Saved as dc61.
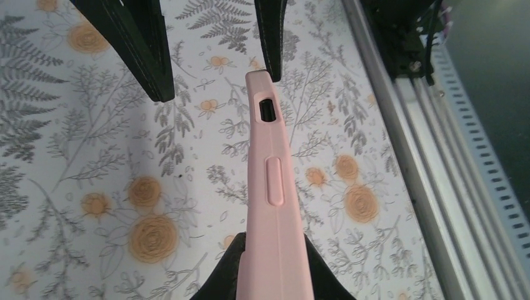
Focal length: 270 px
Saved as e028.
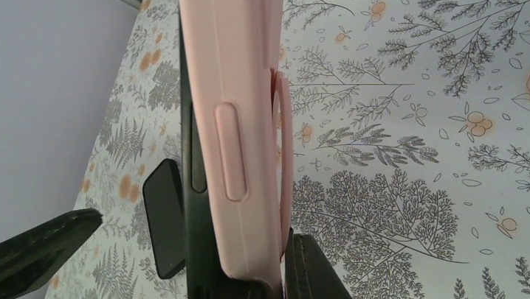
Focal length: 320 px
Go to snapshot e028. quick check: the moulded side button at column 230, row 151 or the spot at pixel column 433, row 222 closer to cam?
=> the moulded side button at column 230, row 151
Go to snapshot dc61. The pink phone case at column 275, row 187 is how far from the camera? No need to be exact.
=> 0.07 m
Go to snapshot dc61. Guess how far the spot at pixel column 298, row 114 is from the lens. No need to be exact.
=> 0.30 m
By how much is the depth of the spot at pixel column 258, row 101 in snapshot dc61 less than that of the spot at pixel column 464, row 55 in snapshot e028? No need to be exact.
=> 0.12 m
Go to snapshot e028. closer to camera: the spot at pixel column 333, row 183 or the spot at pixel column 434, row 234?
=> the spot at pixel column 434, row 234
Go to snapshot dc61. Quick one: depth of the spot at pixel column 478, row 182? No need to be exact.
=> 0.33 m
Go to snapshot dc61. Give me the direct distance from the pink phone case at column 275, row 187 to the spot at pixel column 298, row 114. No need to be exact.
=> 0.24 m
